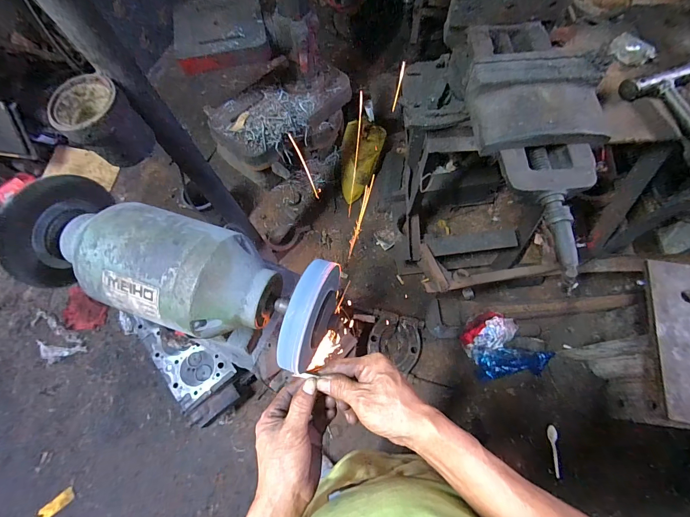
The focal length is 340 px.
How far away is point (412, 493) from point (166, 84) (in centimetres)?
238.8

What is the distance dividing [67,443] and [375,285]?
1242mm

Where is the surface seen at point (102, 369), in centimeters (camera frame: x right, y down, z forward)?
(-94.3, 43.4, 132.5)

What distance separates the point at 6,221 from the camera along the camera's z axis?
1.224 ft

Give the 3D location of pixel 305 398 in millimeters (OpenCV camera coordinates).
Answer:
(-43, 153, 369)

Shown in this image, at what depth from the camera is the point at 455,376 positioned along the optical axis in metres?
1.208

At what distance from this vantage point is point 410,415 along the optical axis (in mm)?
328

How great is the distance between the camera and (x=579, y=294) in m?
1.267

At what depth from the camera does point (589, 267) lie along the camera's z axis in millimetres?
1153

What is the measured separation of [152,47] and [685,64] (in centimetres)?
228.6

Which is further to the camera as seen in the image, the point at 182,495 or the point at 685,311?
the point at 182,495

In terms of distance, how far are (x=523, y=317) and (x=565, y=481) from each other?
1.744 feet

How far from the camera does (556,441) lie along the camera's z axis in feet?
3.696

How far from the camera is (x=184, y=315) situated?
34.7 centimetres

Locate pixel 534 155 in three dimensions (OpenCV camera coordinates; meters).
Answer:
(0.383, -0.210, 0.671)

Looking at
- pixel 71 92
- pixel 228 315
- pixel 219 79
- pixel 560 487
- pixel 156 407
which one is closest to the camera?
pixel 228 315

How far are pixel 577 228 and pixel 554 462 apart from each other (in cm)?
86.2

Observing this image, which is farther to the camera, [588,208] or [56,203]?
[588,208]

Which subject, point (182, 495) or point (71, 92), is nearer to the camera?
point (71, 92)

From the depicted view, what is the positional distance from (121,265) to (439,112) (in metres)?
0.757

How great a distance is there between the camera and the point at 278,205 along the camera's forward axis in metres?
1.495

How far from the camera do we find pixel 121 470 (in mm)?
1173

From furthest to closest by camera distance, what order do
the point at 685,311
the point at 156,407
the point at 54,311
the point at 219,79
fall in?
the point at 219,79, the point at 54,311, the point at 156,407, the point at 685,311
